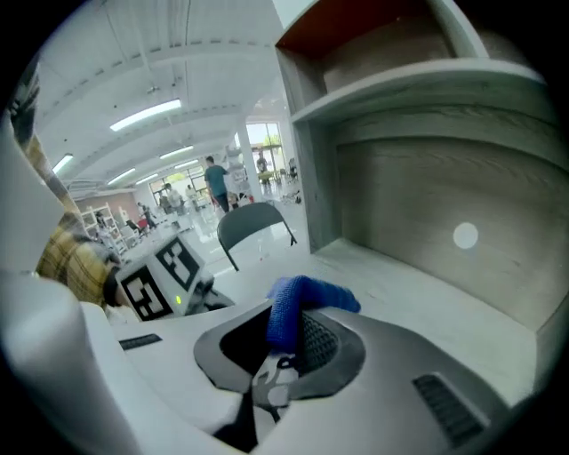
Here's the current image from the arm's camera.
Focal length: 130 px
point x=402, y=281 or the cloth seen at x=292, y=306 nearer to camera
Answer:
The cloth seen at x=292, y=306 sits closer.
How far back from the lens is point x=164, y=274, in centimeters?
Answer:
Depth: 8.9cm.
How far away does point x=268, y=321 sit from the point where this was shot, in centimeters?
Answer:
Somewhere near 8.1cm.
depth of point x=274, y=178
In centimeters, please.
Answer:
Close to 410.2cm.
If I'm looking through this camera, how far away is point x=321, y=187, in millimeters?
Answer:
318mm.
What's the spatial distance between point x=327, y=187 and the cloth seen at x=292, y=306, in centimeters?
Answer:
I get 31.0cm.
